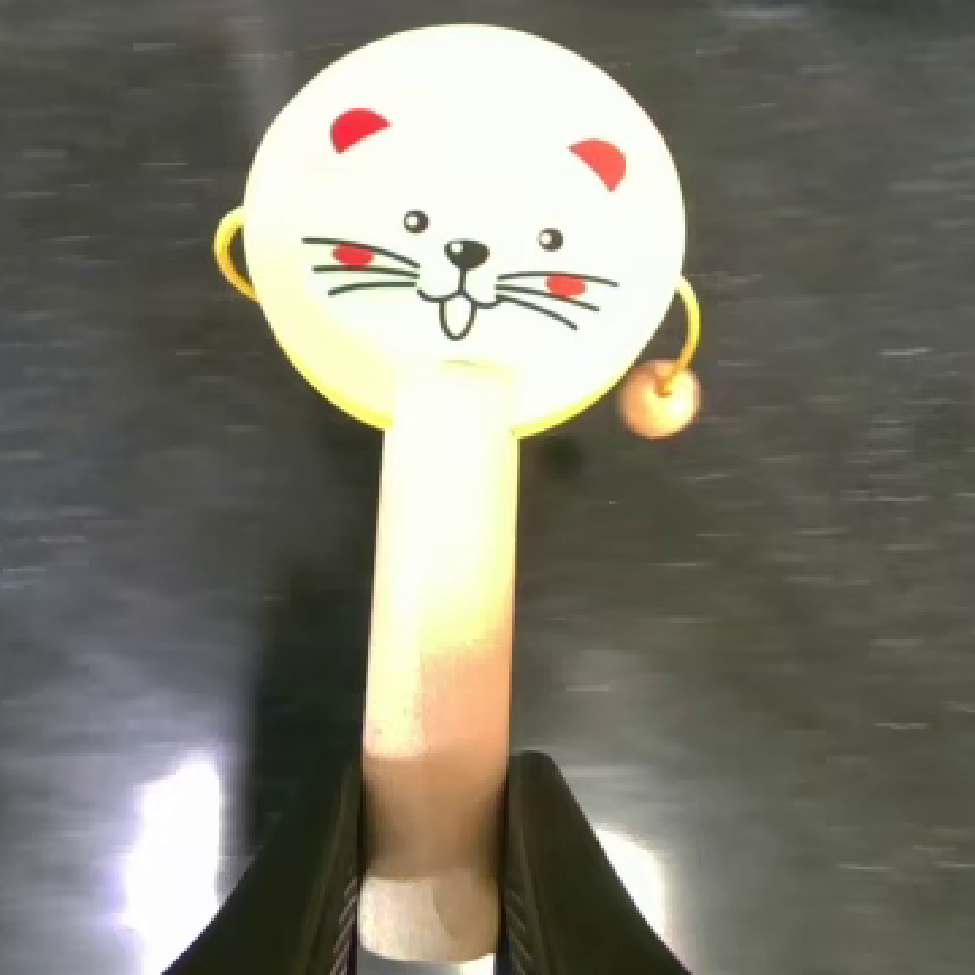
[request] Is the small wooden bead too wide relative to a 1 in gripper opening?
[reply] No.
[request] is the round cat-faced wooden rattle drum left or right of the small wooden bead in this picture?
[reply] Left.
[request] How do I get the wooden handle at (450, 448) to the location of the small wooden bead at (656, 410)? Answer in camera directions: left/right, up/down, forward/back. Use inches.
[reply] Right by 1.6 in, then up by 0.5 in, then forward by 3.0 in.
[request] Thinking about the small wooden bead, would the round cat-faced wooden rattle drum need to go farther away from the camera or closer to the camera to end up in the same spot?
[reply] Farther.
